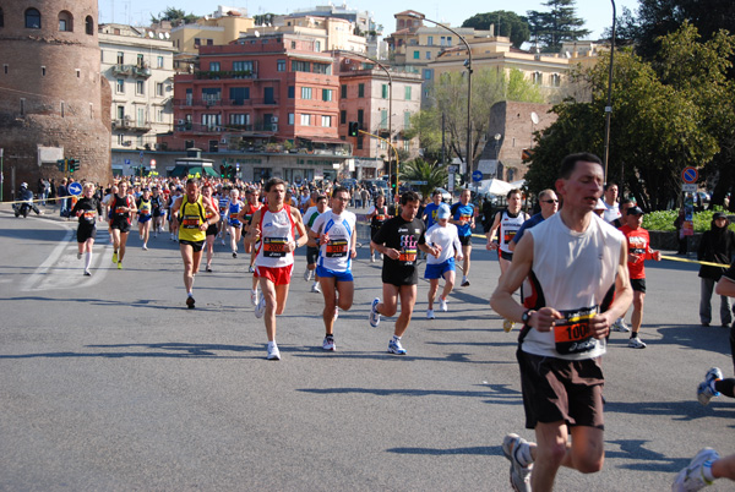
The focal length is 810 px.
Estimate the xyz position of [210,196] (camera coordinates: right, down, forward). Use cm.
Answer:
(-306, -97, 1585)

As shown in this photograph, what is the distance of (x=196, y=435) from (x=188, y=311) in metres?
6.47

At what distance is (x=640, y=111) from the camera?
31.9 meters

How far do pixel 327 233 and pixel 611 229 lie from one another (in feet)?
18.1

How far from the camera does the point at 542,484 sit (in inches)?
168

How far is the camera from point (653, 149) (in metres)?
33.2

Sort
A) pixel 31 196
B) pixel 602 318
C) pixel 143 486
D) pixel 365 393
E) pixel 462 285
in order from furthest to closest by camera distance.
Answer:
1. pixel 31 196
2. pixel 462 285
3. pixel 365 393
4. pixel 143 486
5. pixel 602 318

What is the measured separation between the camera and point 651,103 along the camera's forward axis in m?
31.6

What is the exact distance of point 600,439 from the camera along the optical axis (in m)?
4.23

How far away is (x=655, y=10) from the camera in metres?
41.1

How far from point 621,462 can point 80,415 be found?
4.13 meters

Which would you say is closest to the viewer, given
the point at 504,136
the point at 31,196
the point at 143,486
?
the point at 143,486

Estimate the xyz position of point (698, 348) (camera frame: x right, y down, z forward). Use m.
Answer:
(4.16, 1.28, 10.22)

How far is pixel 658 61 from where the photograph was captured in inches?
1548

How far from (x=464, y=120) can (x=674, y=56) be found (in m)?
44.5

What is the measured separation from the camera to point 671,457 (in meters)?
5.80

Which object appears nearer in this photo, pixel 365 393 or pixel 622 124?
pixel 365 393

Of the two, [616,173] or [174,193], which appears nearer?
[174,193]

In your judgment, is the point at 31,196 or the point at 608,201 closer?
the point at 608,201

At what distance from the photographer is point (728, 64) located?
108 feet

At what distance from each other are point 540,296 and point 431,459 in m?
1.79

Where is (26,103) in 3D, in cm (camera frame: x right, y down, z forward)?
(-2618, -1095, 6247)

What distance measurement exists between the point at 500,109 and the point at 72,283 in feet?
170
